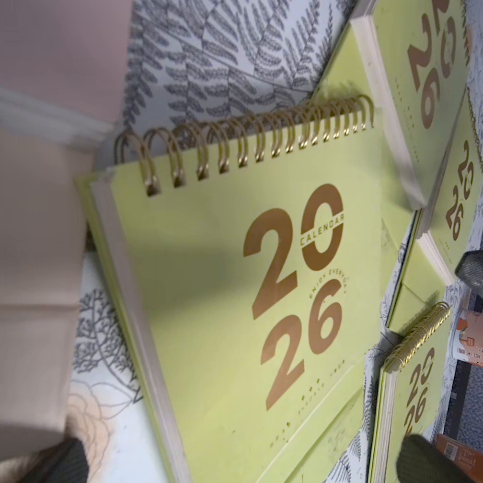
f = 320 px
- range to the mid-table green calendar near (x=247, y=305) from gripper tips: 4.6 cm
